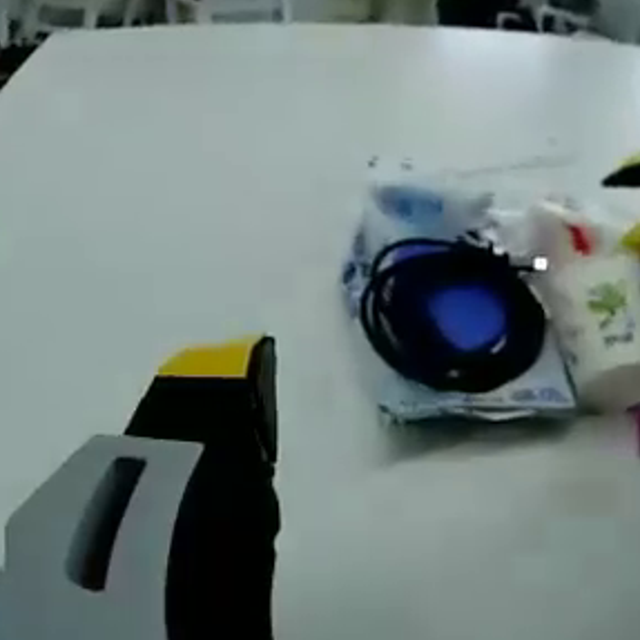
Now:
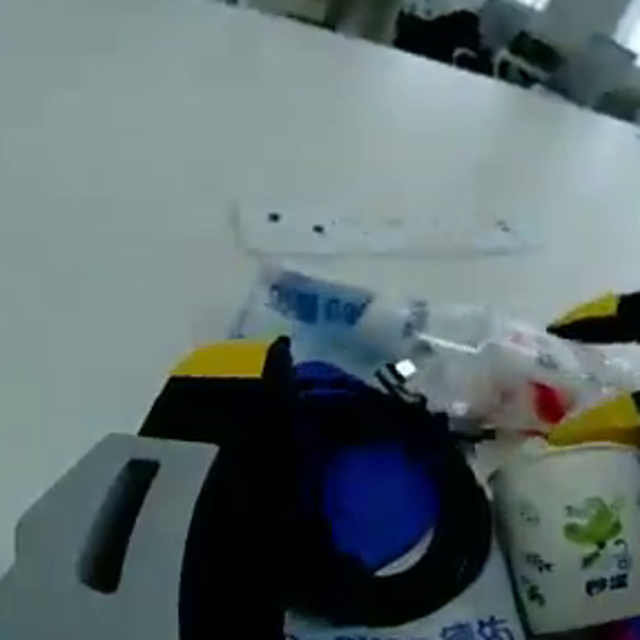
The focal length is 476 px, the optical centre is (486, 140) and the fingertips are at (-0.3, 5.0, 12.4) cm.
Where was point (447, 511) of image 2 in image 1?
[513, 318]
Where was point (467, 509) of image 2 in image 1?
[528, 318]
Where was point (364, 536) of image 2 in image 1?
[456, 338]
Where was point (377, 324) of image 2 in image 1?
[457, 209]
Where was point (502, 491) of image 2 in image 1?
[548, 295]
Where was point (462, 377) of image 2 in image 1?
[518, 232]
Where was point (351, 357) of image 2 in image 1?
[439, 231]
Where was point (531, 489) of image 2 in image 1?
[565, 284]
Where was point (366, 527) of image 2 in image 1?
[456, 333]
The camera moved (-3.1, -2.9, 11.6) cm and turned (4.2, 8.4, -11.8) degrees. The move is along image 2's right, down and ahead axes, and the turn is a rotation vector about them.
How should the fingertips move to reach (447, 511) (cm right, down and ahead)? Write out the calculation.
Match in image 1: (513, 318)
Lens distortion: too large to triangulate
Depth ≈ 15.6 cm
Right of the camera ≈ -1.7 cm
Down from the camera ≈ 15.8 cm
From the fingertips = (right, down, depth) - fingertips = (-1.7, 15.8, 15.6) - (-0.3, 5.0, 12.4) = (-1.4, 10.8, 3.2) cm
Between the fingers? no
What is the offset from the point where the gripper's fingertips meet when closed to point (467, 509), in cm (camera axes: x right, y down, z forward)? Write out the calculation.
Match in image 1: (528, 318)
Lens distortion: too large to triangulate
Depth ≈ 15.8 cm
Right of the camera ≈ -0.8 cm
Down from the camera ≈ 15.8 cm
From the fingertips = (right, down, depth) - fingertips = (-0.8, 15.8, 15.8) - (-0.3, 5.0, 12.4) = (-0.5, 10.8, 3.4) cm
Between the fingers? no
